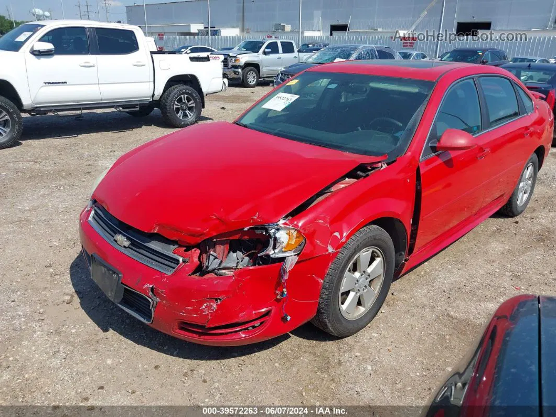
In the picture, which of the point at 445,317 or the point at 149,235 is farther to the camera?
the point at 445,317

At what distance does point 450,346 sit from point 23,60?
25.6 ft

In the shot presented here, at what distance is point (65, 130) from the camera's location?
29.9ft

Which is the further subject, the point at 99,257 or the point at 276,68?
the point at 276,68

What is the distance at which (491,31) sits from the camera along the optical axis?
36.1 metres

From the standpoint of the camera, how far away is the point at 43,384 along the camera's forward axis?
257 centimetres

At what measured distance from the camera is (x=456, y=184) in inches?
138

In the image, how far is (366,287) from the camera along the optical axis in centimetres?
297

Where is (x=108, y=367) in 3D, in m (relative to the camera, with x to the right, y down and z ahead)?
(-1.04, 0.98, 2.71)

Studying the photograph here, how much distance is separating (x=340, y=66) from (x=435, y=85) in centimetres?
97

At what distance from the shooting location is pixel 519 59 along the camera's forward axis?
19593 mm

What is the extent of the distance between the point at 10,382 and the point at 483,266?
3.82m

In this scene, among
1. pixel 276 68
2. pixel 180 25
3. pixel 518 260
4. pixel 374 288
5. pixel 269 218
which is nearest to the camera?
pixel 269 218

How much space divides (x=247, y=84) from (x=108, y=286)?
1516 cm

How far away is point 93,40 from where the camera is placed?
8.21 meters

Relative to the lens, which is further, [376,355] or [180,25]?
[180,25]

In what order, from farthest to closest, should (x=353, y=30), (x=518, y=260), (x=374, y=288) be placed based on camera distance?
(x=353, y=30), (x=518, y=260), (x=374, y=288)

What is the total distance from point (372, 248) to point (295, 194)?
2.22 ft

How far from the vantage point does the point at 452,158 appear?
340 centimetres

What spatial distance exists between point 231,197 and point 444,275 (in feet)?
7.47

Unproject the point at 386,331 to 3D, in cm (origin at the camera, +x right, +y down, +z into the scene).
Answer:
(77, 88, 314)

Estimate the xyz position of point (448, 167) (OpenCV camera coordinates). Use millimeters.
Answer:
(1307, -317, 3373)

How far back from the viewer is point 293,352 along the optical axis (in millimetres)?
2895
